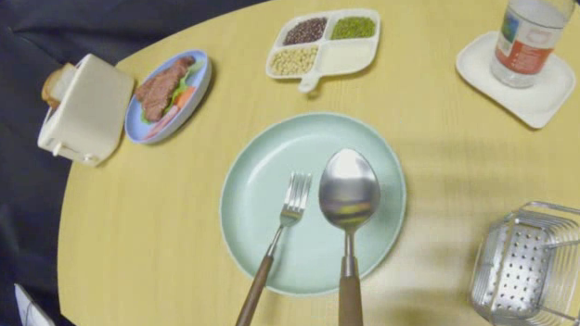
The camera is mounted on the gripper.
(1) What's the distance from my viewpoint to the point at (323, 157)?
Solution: 12.8in.
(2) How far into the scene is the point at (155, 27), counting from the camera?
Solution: 27.7in.
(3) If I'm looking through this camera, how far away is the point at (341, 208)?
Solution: 7.4in.
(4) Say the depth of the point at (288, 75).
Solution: 15.6in.
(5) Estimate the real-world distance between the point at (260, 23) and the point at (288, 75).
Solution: 9.2in.
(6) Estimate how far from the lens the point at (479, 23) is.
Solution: 13.3in.
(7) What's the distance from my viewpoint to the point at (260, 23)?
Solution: 20.9in.
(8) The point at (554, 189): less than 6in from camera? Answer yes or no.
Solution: No.
